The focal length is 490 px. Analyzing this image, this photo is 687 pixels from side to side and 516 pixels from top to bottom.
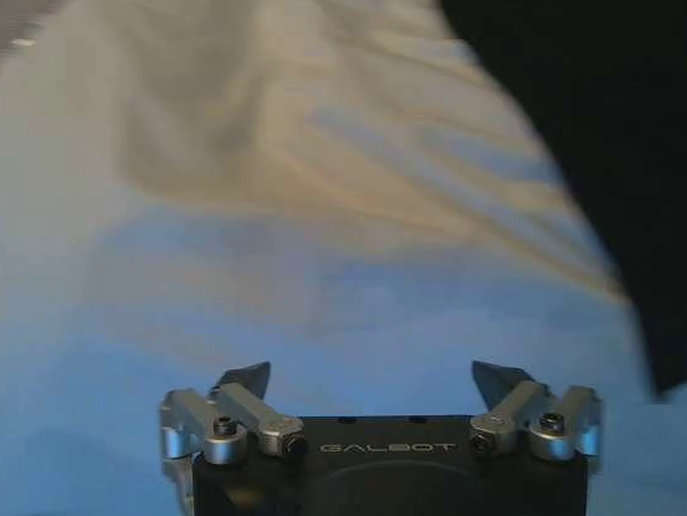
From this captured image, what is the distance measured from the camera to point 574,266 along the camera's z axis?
0.297m

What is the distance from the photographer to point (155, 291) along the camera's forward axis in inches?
11.82

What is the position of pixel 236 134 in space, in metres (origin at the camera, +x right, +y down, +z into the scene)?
(-0.078, -0.090, 0.360)

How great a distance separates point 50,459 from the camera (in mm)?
286

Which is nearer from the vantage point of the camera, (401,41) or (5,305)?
(5,305)

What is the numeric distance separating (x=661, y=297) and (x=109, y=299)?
0.329 meters

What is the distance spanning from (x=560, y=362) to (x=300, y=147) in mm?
219

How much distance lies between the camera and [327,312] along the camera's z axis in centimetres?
29.5

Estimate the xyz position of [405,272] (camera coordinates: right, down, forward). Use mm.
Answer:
(38, 9, 298)

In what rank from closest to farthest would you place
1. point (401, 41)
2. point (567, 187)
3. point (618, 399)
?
point (618, 399) → point (567, 187) → point (401, 41)

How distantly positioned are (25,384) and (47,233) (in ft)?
0.302

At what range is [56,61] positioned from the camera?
0.386m

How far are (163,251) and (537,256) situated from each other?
0.232 meters

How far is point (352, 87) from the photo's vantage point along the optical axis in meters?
0.366

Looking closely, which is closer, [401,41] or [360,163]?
[360,163]

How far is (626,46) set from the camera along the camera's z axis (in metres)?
0.368

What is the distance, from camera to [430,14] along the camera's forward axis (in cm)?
41.2

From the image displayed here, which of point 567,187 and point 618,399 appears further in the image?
point 567,187

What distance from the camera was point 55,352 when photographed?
0.286m

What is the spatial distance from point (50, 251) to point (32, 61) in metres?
0.186

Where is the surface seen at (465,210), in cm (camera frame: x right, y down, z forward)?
(7.8, -3.0, 31.2)

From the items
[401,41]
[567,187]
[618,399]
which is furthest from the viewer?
[401,41]

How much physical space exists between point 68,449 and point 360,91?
0.303m
